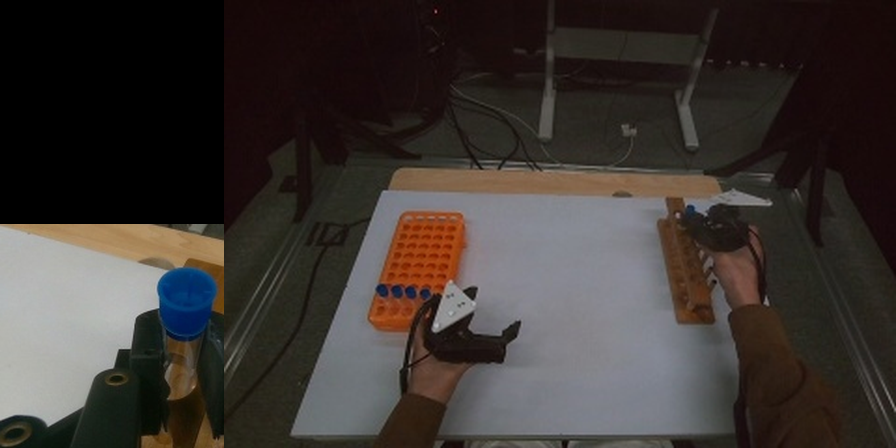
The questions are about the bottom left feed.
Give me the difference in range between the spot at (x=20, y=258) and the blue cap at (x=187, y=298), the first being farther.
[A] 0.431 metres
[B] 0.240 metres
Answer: B
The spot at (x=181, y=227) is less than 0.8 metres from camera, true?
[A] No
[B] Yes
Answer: A
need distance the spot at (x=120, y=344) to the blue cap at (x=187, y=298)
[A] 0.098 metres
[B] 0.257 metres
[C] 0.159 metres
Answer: C
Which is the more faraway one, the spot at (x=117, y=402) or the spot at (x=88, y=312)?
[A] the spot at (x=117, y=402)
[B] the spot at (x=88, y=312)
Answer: B
